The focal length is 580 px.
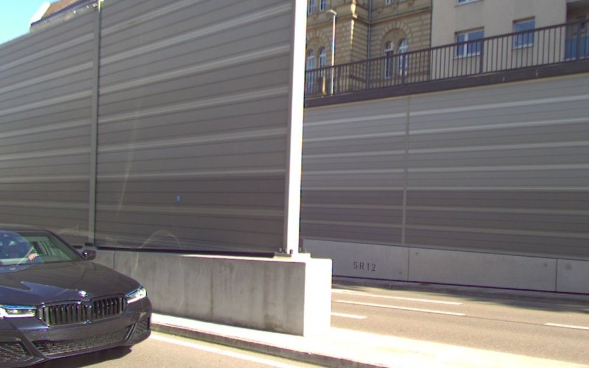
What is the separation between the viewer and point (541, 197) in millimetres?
13240

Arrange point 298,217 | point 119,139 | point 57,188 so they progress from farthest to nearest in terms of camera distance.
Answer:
point 57,188, point 119,139, point 298,217

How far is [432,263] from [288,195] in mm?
9040

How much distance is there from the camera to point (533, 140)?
530 inches

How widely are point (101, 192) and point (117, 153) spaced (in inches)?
30.4

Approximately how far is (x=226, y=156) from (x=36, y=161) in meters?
6.04

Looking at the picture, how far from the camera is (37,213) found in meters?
12.0

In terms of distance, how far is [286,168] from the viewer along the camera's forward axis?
23.3ft

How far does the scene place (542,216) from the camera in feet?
43.3

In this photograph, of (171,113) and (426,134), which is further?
(426,134)

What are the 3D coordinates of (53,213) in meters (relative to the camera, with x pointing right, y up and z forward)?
(-4.62, -0.55, 11.41)

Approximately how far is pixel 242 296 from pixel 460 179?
9.07 m

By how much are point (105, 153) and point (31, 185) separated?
123 inches

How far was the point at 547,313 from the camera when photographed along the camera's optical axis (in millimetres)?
10775

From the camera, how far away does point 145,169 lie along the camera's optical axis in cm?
928

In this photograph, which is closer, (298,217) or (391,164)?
(298,217)

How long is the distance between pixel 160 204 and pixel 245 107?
2.29 metres

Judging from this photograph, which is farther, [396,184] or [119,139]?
[396,184]

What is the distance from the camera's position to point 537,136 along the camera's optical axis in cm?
1340

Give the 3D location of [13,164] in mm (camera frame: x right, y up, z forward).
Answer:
(-6090, 386, 12973)

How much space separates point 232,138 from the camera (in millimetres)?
7836

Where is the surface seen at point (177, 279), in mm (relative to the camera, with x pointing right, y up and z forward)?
(-1653, -1325, 8256)

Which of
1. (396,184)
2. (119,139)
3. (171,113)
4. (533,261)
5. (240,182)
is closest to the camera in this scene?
(240,182)
